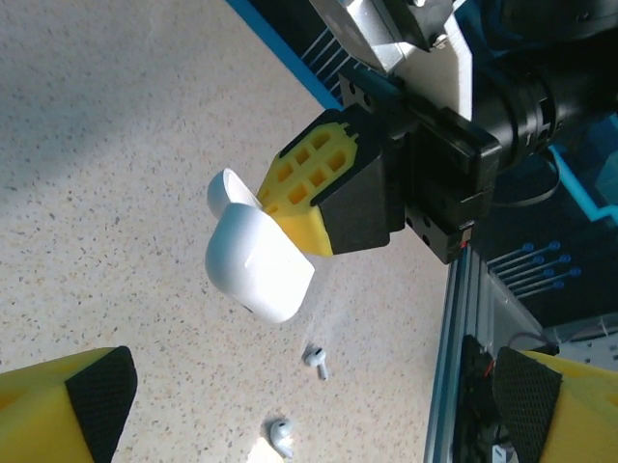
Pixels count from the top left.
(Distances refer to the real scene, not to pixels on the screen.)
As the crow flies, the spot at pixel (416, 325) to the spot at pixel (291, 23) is 0.518 m.
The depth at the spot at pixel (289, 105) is 0.554 m.
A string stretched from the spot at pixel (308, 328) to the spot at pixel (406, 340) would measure 0.167 m.
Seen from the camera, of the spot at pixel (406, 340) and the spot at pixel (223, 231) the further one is the spot at pixel (406, 340).
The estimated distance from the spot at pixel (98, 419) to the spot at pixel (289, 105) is 0.526 m.
